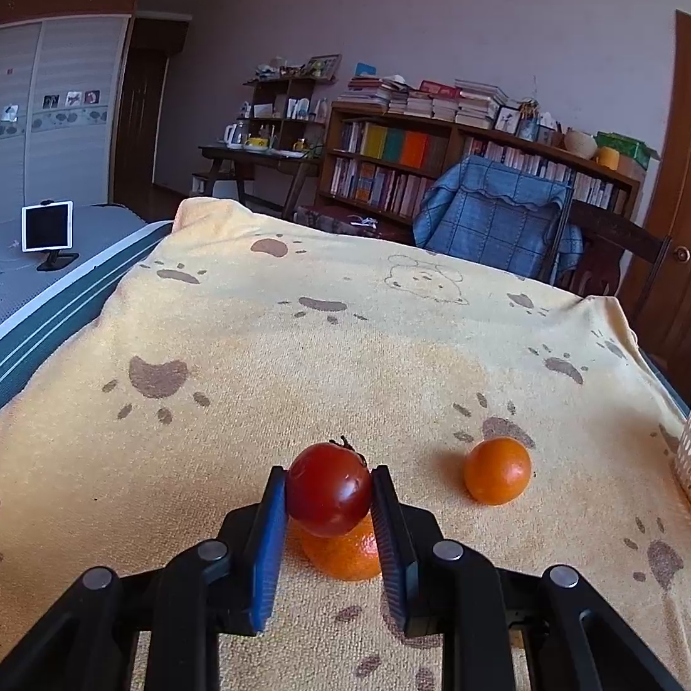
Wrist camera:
1. Placing cropped thumbnails of the red tomato seen at (x=327, y=481) and the orange seen at (x=498, y=467) side by side in their original left-to-right order, which would be at the right end, the red tomato seen at (x=327, y=481) or the orange seen at (x=498, y=467)? Return JSON.
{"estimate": "the orange"}
2. If a line-scan sensor read this frame column by column starting from the left edge, which would it capture first, the orange seen at (x=498, y=467) or the red tomato seen at (x=327, y=481)? Return JSON.
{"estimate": "the red tomato"}
